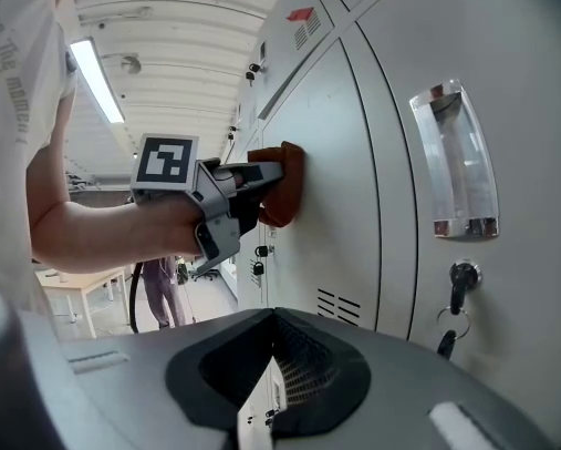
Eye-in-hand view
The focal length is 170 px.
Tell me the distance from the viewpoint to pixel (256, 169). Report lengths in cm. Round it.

21 cm.

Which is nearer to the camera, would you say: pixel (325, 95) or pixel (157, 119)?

Pixel (325, 95).

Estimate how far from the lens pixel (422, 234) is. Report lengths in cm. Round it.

10 cm.

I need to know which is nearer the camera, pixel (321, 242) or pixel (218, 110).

Pixel (321, 242).

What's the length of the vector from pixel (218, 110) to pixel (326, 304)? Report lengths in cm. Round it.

265 cm.

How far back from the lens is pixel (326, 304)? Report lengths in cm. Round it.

18 cm.

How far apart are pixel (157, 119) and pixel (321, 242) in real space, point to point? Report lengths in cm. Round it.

293 cm.

